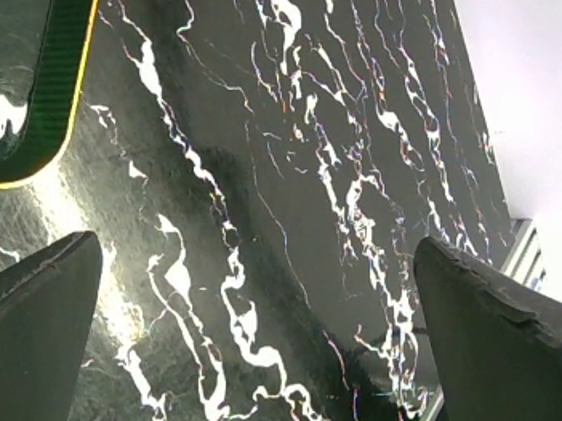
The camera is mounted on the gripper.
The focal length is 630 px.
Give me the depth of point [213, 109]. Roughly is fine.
35 cm
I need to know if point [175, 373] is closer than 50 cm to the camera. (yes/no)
yes
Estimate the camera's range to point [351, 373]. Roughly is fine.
46 cm
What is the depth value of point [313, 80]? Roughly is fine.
42 cm
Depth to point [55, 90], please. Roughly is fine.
26 cm
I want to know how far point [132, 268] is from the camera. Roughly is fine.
31 cm
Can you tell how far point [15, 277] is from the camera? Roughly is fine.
11 cm
